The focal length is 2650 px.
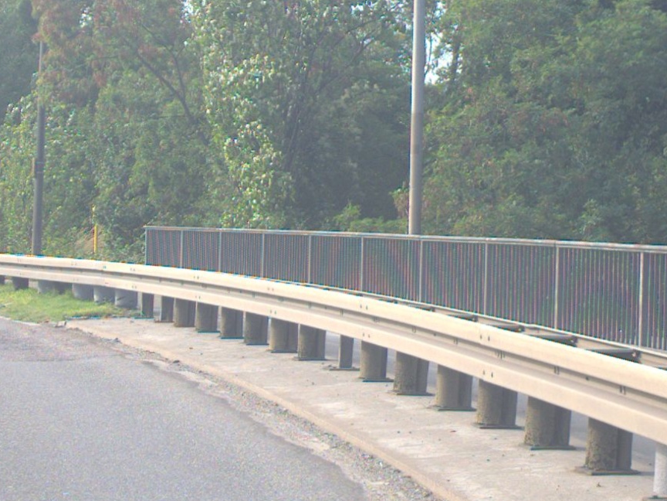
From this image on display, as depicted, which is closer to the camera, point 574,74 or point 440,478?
point 440,478

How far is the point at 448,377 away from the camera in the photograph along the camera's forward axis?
60.6 ft

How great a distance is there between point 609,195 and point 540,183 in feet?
2.60

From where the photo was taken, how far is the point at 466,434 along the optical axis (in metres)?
15.5

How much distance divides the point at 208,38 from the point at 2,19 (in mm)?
27057

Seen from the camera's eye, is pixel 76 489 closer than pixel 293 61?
Yes

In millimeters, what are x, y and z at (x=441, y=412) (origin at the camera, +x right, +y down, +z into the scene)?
(689, 1019, 16816)

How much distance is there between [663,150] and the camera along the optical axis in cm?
3134

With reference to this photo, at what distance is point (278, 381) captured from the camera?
20094mm

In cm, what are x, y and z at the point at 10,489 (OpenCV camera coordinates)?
(-168, 124, 1373)

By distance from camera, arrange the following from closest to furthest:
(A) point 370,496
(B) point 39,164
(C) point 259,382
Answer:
1. (A) point 370,496
2. (C) point 259,382
3. (B) point 39,164

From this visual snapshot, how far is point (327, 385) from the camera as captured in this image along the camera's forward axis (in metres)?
19.3

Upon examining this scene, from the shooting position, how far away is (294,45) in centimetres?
3852

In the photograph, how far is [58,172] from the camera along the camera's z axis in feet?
218

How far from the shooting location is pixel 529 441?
1488 centimetres

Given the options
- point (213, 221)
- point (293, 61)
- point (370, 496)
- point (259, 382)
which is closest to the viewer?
point (370, 496)

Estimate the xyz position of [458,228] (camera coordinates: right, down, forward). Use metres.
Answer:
(1.59, -0.28, 33.81)

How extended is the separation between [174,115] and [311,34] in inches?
289

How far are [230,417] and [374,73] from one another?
30.7 m

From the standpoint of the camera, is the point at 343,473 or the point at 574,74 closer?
the point at 343,473

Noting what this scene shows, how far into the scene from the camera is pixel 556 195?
30260mm

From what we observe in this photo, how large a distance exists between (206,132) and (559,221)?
58.3 feet

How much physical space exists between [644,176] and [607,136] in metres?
0.70
